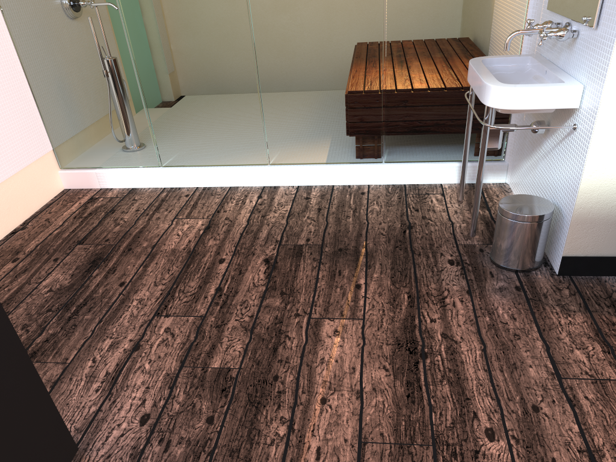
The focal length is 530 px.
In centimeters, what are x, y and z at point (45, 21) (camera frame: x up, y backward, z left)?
(126, -290, 143)

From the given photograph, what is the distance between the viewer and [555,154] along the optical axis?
89.7 inches

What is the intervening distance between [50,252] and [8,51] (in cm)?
119

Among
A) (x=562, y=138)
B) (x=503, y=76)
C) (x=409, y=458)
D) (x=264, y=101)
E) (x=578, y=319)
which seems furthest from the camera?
(x=264, y=101)

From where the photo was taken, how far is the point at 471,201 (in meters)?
2.91

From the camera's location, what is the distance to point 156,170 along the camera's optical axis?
331cm

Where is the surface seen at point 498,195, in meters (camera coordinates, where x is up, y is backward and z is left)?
(0.32, -2.97, -1.06)

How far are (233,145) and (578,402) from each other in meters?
2.28

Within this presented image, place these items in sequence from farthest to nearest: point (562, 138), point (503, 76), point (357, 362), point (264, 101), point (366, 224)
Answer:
1. point (264, 101)
2. point (366, 224)
3. point (503, 76)
4. point (562, 138)
5. point (357, 362)

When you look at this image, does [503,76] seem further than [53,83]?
No

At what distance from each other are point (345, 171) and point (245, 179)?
2.03 feet

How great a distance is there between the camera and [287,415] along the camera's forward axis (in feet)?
5.53

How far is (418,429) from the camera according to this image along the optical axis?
1.61 meters

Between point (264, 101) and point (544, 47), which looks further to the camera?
point (264, 101)

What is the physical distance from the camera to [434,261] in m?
2.40

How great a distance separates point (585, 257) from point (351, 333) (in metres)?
1.03

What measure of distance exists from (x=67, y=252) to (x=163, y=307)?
805 millimetres

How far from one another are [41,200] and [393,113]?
2.15 meters

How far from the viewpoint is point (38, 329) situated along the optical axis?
215 cm

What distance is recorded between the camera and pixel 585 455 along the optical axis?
4.91 ft

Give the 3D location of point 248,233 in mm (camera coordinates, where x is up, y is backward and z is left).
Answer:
(96, -2751, 309)

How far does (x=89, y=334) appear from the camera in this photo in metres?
2.10

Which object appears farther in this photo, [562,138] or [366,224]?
[366,224]
